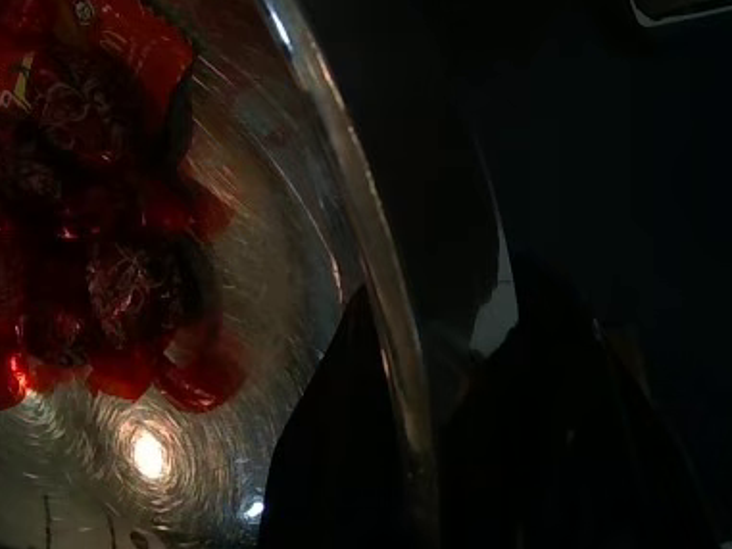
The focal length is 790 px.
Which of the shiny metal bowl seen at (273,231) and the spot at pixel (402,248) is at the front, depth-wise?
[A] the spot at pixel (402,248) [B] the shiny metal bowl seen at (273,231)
A

